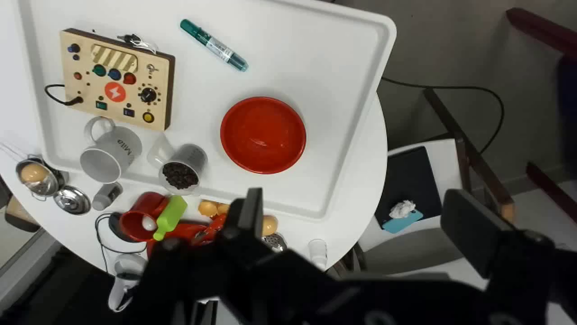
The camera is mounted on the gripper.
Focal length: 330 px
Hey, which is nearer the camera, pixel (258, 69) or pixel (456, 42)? Pixel (258, 69)
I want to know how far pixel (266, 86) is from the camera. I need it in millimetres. Roughly 622 mm
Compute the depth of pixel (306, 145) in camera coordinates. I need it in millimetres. Roughly 677 mm
